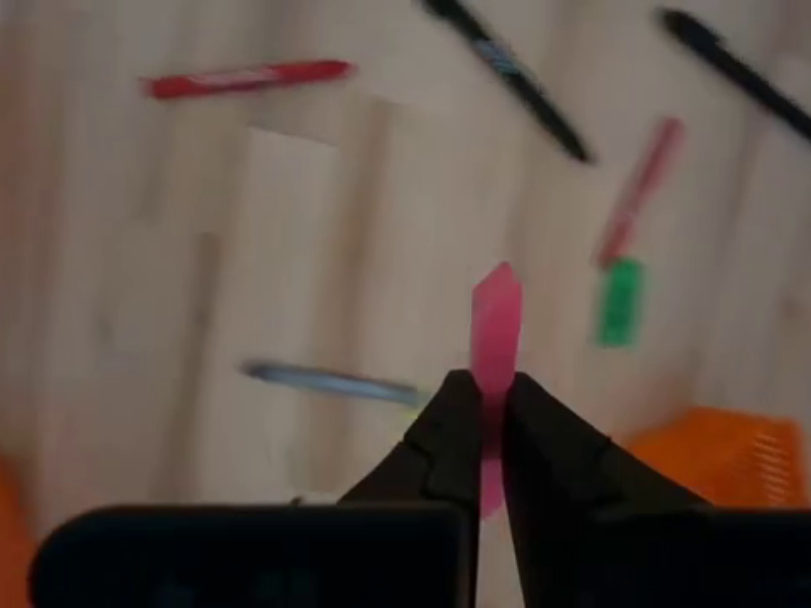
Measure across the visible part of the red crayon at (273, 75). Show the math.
Real span ≈ 8.9 cm
Endpoints: (148, 90), (354, 66)
Span in pixels = √((354 - 148)² + (90 - 66)²) = 207 px
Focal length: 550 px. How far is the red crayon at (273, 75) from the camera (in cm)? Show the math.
Distance from the camera = focal length × real span / span in pixels = 550 × 8.9 / 207 = 23.6 cm
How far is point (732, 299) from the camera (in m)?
0.329
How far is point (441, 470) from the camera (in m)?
0.066
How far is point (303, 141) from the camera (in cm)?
25.2
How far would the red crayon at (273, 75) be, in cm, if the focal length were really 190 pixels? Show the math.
Distance from the camera = focal length × real span / span in pixels = 190 × 8.9 / 207 = 8.2 cm
